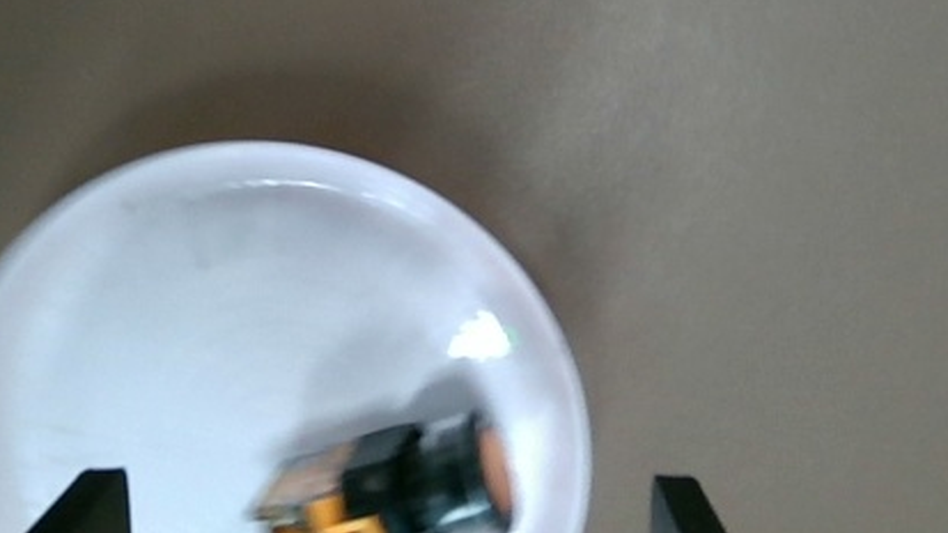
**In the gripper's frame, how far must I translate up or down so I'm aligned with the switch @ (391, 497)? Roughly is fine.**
down 3 centimetres

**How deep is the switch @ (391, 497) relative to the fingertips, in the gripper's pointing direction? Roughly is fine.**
7 centimetres

